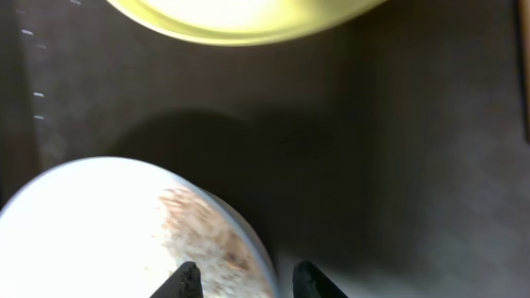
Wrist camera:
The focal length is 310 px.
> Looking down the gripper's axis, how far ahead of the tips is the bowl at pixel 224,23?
0.073 m
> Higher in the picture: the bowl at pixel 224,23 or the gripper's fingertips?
the bowl at pixel 224,23
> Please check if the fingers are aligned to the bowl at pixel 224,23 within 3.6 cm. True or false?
false
